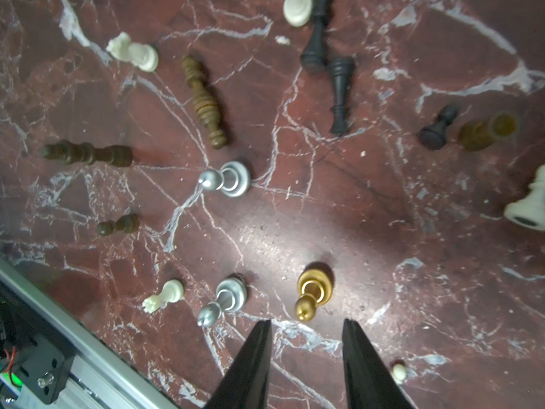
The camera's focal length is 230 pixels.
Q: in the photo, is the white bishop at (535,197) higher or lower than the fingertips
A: higher
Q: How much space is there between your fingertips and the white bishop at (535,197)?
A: 13.9 centimetres
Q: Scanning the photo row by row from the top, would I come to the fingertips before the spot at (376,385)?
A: yes
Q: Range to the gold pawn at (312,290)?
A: 15.7 centimetres
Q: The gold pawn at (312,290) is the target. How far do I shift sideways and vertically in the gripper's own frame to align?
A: 0.4 centimetres right and 3.3 centimetres down
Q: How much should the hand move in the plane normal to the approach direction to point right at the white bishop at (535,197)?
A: 12.5 centimetres right and 3.4 centimetres up
